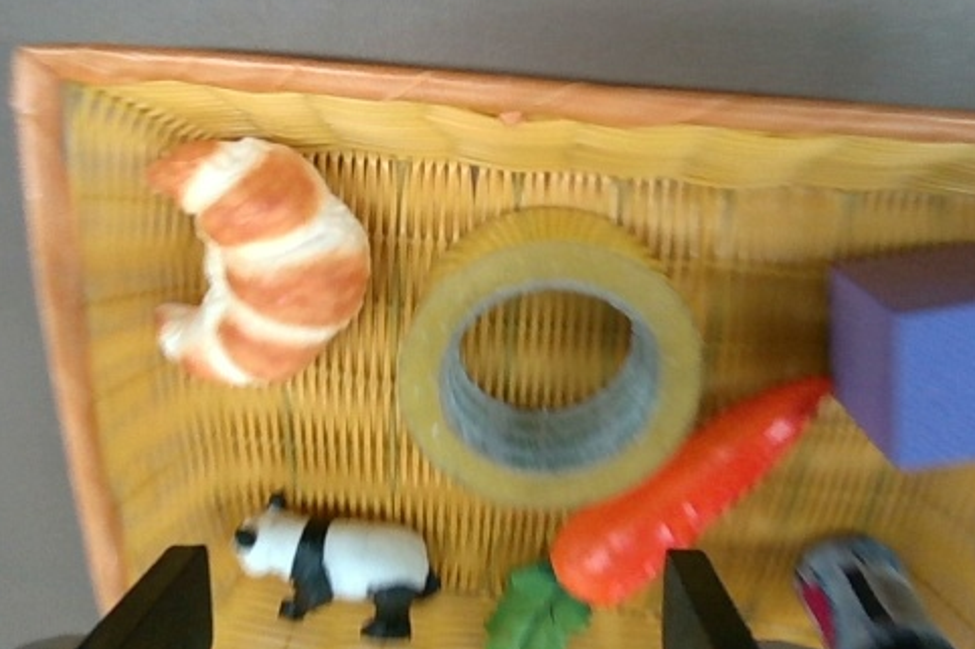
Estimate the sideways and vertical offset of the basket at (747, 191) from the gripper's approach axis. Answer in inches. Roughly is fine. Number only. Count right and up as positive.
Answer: (4, 4)
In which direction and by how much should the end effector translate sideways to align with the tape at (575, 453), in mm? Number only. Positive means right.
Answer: 46
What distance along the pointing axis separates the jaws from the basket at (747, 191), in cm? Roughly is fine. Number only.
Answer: 16
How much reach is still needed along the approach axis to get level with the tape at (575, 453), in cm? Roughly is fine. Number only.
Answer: 15
